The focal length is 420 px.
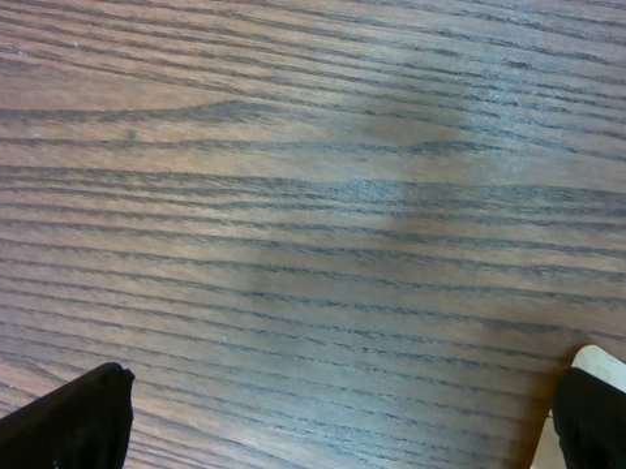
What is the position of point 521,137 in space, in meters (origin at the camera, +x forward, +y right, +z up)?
(0.126, 0.065, 0.030)

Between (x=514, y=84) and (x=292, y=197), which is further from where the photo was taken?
(x=292, y=197)

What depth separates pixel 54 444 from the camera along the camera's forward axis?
0.240 ft

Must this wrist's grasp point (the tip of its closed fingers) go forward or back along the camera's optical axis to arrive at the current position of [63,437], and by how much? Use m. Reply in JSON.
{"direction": "back", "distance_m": 0.020}

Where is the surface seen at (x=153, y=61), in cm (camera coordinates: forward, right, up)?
(15.2, -5.5, 6.0)

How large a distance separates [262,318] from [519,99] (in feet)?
0.375

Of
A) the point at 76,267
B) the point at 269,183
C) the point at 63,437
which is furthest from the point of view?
the point at 76,267

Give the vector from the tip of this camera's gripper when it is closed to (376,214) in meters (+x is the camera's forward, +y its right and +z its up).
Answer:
(0.047, 0.013, 0.041)

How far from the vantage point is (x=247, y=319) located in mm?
160

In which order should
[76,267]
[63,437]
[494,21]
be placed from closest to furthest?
[63,437]
[494,21]
[76,267]

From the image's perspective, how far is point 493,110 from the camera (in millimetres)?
127

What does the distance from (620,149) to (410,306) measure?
82mm

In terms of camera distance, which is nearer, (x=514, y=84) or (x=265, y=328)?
(x=514, y=84)

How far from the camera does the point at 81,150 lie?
0.165m

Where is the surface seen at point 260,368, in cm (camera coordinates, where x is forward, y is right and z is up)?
(16.2, -1.9, -5.0)

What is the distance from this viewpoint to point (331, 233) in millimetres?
146

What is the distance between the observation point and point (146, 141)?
15.8 cm

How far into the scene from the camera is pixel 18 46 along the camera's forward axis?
0.164 meters

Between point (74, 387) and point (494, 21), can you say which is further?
point (494, 21)

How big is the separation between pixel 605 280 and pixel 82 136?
0.620ft

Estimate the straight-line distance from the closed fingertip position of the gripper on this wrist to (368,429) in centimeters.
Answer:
7.3

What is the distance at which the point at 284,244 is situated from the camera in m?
0.151

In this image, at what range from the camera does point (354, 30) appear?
0.437 ft

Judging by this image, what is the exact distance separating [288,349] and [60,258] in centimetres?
9.8

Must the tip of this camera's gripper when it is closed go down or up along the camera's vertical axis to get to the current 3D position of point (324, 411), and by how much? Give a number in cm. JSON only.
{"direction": "down", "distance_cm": 3.2}

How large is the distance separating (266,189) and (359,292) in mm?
48

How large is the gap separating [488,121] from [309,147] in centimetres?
5.8
